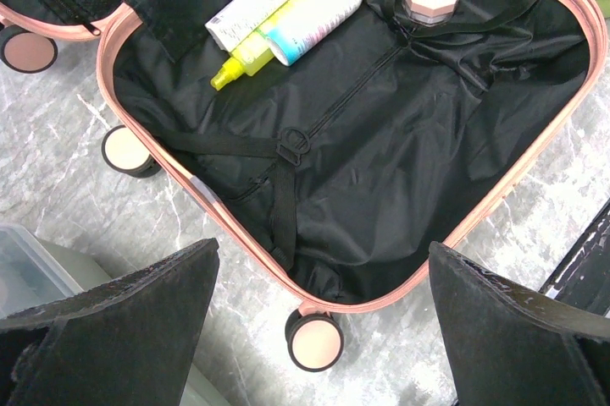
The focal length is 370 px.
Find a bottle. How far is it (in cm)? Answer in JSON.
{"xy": [251, 55], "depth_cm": 44.8}
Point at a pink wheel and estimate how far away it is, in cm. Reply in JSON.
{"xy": [313, 331], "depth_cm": 34.7}
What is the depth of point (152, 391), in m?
0.098
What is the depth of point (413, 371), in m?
0.389
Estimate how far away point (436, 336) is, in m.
0.398
